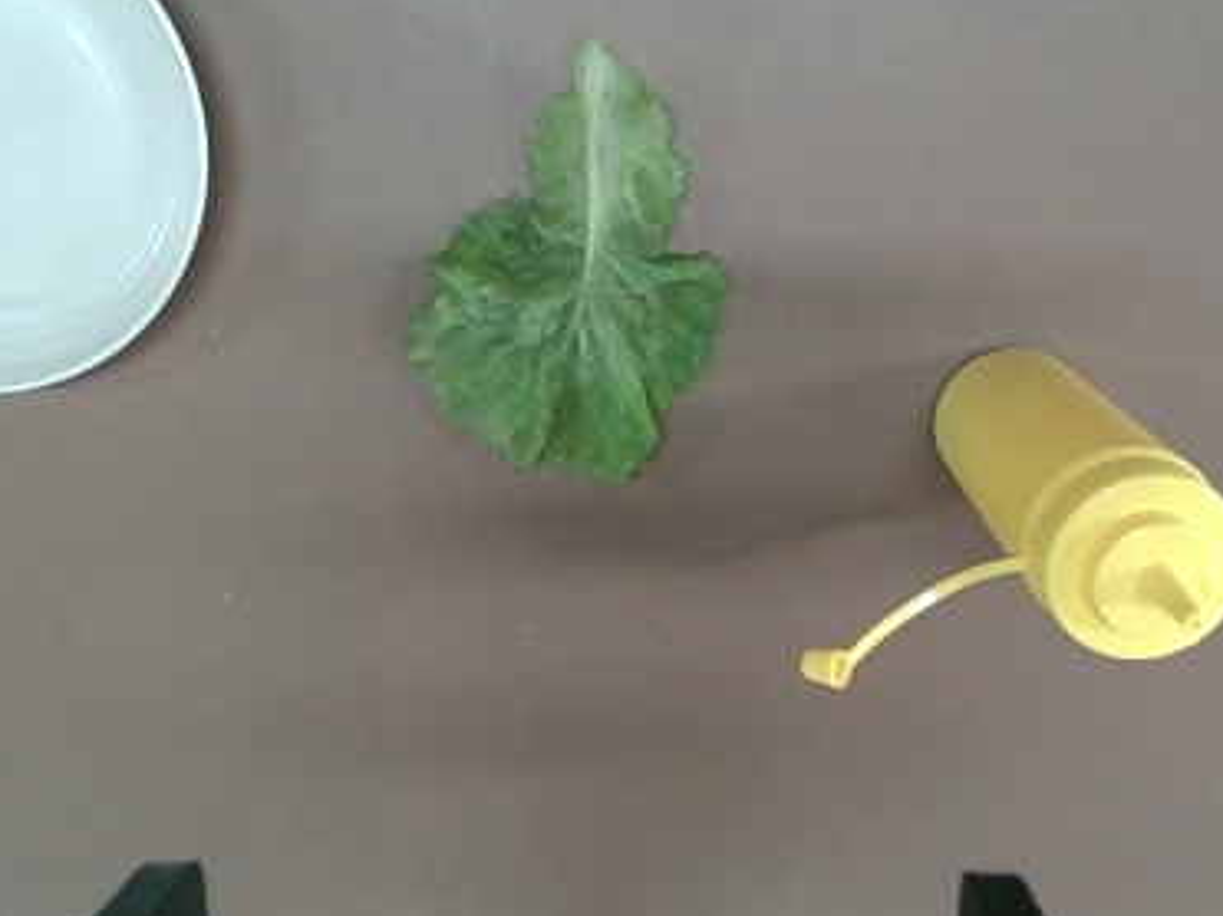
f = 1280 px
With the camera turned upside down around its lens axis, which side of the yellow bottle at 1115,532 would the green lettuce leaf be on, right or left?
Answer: Right
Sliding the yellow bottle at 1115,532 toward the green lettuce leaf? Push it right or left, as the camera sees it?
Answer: Left
